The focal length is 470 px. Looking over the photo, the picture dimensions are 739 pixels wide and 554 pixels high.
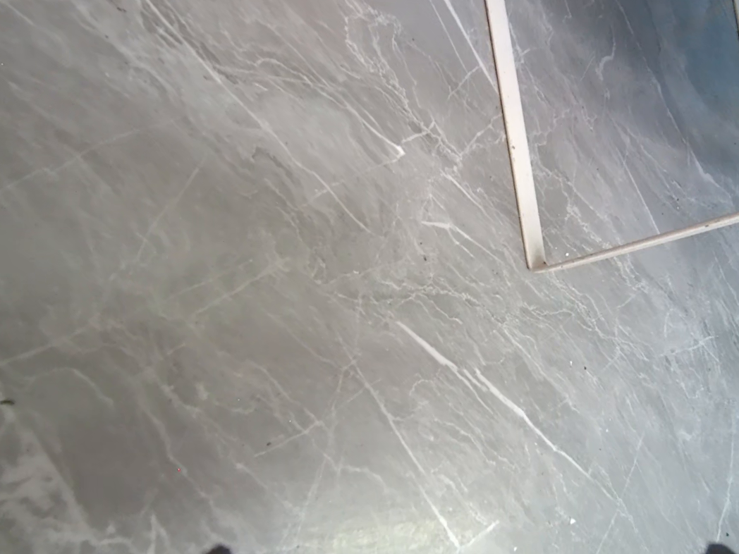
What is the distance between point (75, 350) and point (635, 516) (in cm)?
25.3

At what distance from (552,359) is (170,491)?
16.1cm

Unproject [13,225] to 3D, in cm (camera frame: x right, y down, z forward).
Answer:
(-9.1, -1.2, 15.0)

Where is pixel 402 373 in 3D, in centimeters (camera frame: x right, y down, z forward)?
(1.4, 3.6, 18.6)

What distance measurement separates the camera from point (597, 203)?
24.9 centimetres

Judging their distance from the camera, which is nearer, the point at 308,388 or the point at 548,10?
the point at 308,388

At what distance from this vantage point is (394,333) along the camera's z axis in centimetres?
18.8

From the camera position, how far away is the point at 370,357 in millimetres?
182

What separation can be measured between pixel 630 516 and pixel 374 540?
14.8 centimetres

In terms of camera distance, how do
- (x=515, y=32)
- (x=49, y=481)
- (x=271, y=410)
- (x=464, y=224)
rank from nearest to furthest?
1. (x=49, y=481)
2. (x=271, y=410)
3. (x=464, y=224)
4. (x=515, y=32)

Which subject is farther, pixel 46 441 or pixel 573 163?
pixel 573 163

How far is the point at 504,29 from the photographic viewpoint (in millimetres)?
237

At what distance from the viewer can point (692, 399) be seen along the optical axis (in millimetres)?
259

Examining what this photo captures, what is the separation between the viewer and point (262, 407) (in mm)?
165

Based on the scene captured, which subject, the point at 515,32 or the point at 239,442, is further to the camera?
the point at 515,32

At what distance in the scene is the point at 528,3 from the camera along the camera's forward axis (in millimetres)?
250

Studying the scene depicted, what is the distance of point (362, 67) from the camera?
0.20 meters

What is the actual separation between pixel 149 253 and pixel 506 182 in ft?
0.49

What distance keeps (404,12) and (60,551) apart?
0.699 ft

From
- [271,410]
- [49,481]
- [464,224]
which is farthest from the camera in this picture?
[464,224]

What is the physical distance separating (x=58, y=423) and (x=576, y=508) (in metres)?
0.20

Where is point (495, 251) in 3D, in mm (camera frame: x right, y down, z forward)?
(59, -11, 214)

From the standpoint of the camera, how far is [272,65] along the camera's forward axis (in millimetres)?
187
